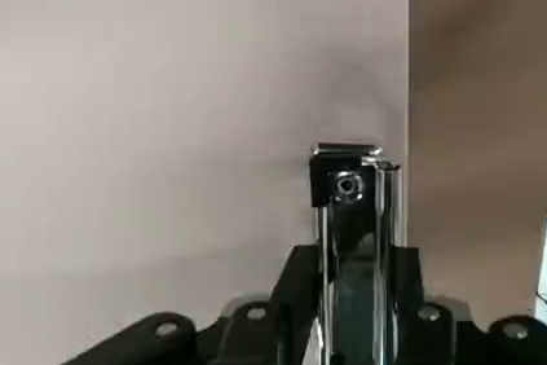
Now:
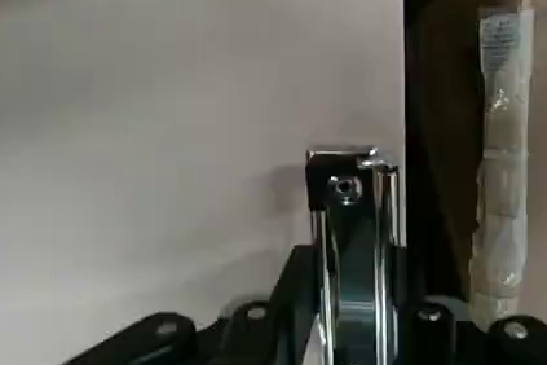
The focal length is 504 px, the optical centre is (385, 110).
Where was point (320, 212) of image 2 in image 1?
moved
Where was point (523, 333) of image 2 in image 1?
on the gripper
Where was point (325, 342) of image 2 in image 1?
moved
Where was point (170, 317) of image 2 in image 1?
on the gripper
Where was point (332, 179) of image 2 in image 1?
moved
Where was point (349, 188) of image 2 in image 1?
moved
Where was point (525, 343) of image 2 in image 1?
on the gripper
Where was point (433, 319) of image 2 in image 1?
on the gripper
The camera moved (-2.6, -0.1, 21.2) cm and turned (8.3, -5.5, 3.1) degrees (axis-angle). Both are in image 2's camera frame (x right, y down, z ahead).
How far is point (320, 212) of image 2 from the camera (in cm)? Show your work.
Match in image 1: it moved, so can't triangulate
Depth ≈ 13.4 cm
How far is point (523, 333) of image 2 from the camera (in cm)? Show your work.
Match in image 1: it moves with the camera, so can't triangulate
Depth ≈ 10.0 cm
